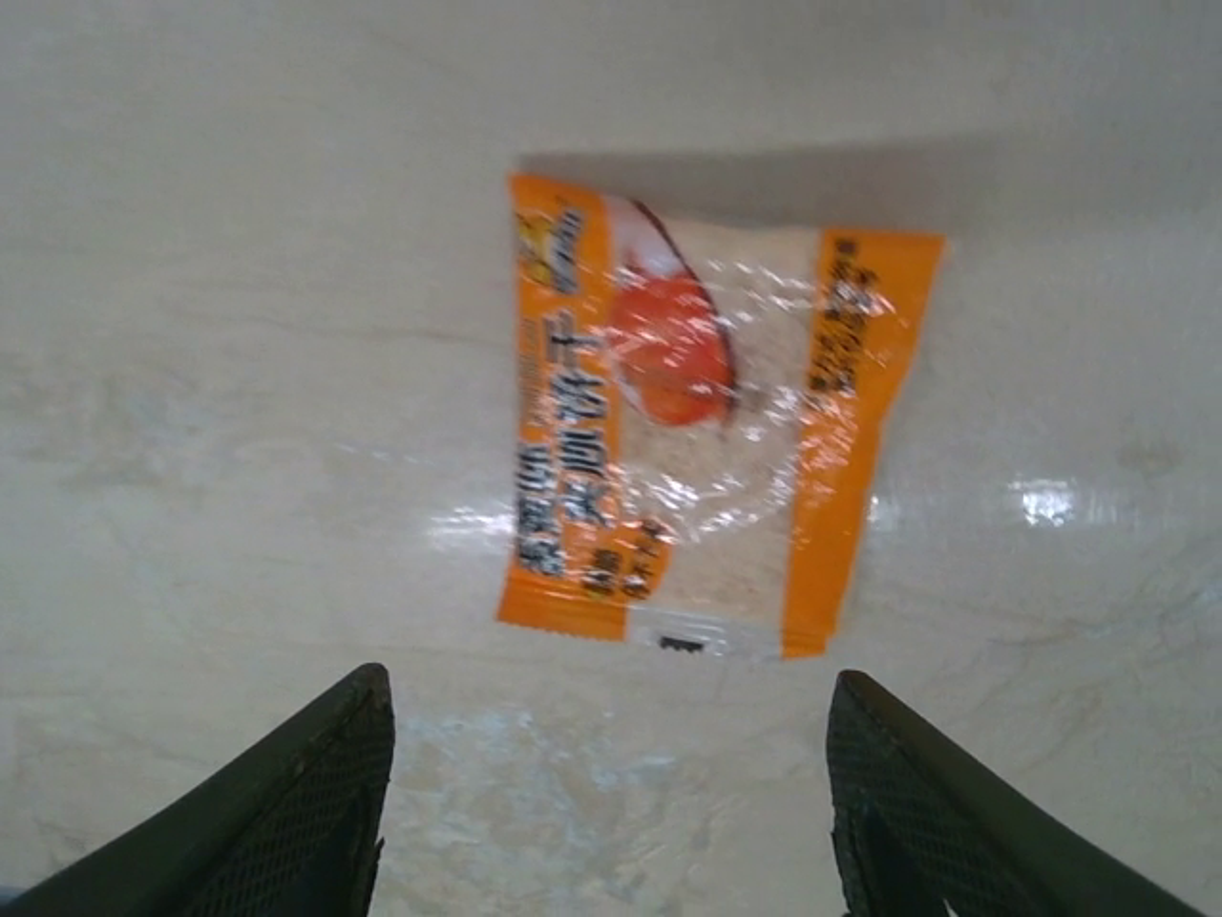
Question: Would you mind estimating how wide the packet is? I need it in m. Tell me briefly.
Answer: About 0.070 metres.

